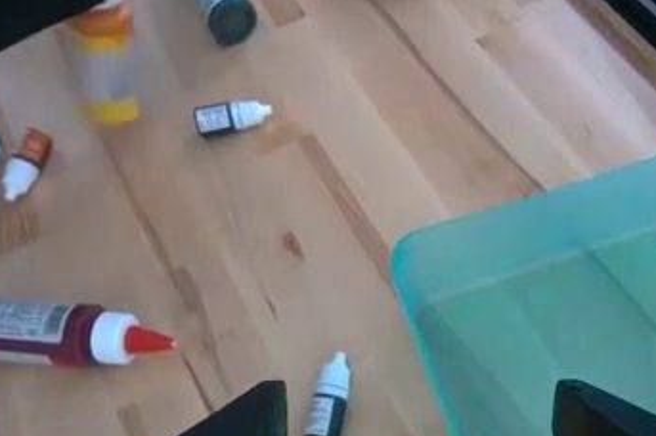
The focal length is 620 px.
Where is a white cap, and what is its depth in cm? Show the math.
Position in the image: (113, 322)
Edge pixels: (109, 362), (117, 313)
Apparent span = √((117 − 109)² + (362 − 313)²) = 50 px
Real span ≈ 2.6 cm
Depth = focal length × real span / apparent span = 620 × 2.6 / 50 = 32.2 cm
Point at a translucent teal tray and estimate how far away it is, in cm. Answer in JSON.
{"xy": [639, 283], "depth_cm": 35.0}
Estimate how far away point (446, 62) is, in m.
0.425
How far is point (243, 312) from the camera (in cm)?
35.7
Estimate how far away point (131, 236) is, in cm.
38.2
